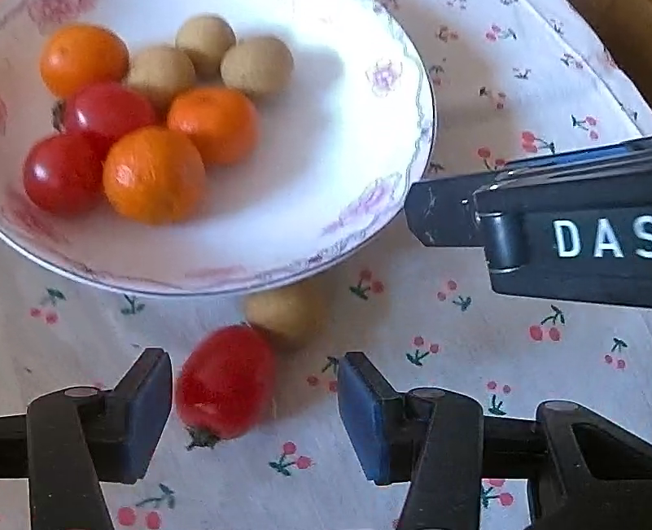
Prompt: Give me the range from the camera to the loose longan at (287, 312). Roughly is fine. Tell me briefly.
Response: Maybe 20cm.

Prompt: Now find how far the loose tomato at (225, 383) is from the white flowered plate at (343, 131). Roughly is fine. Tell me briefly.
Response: Roughly 12cm in a straight line.

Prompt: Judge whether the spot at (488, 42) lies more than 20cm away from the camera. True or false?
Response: true

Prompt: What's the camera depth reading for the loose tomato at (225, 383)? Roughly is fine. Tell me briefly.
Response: 18cm or so.

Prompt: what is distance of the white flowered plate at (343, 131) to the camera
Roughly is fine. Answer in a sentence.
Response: It's roughly 25cm from the lens.

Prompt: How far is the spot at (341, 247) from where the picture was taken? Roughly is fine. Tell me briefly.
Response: Close to 19cm.

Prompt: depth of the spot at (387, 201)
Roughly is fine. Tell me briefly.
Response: Looks like 21cm.

